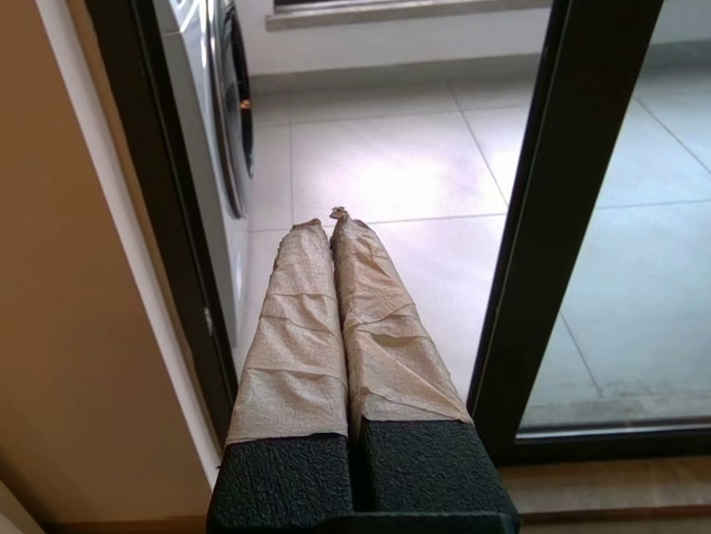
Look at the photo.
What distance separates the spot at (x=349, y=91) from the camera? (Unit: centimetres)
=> 206.1 cm
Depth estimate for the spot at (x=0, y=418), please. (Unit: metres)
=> 0.643 m
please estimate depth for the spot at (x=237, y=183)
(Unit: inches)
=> 42.2 in
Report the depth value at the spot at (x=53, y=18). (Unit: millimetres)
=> 380 mm
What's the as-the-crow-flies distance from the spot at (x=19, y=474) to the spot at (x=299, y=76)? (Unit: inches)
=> 65.4 in
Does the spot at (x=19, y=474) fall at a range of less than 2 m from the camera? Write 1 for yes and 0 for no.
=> 1
